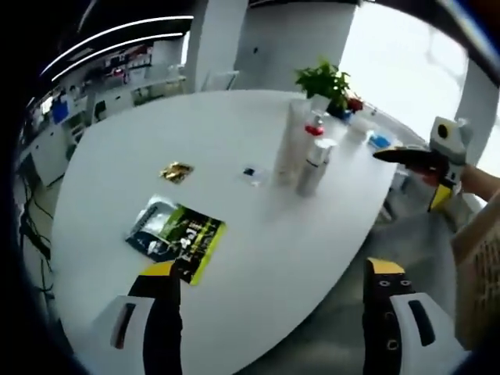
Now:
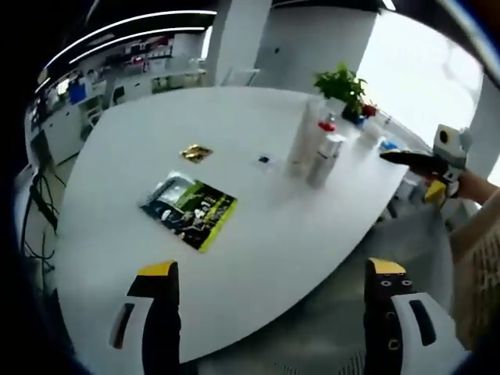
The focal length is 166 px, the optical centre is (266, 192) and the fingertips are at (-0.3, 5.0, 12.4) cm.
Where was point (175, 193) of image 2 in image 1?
[158, 221]
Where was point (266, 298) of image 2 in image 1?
[265, 324]
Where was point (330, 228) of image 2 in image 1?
[325, 240]
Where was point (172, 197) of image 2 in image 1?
[155, 226]
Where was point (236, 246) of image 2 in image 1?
[228, 275]
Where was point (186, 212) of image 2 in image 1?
[172, 243]
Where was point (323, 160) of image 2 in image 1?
[314, 169]
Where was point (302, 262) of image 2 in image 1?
[299, 282]
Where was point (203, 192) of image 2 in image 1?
[188, 218]
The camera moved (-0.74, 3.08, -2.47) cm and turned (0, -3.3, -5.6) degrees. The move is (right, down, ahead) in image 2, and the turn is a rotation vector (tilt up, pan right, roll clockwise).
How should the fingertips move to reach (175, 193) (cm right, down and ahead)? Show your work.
Match in image 1: (158, 221)
Lens distortion: too large to triangulate
Estimated depth ≈ 27.7 cm
Right of the camera ≈ -17.0 cm
Down from the camera ≈ 0.2 cm
Offset = (right, down, depth) - fingertips = (-17.0, 0.2, 27.7) - (-0.3, 5.0, 12.4) = (-16.7, -4.8, 15.3) cm
Between the fingers? no
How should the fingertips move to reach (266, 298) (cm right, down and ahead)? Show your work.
Match in image 1: (265, 324)
Lens distortion: too large to triangulate
Estimated depth ≈ 19.1 cm
Right of the camera ≈ 0.0 cm
Down from the camera ≈ 14.2 cm
Offset = (right, down, depth) - fingertips = (0.0, 14.2, 19.1) - (-0.3, 5.0, 12.4) = (0.3, 9.2, 6.7) cm
Between the fingers? no
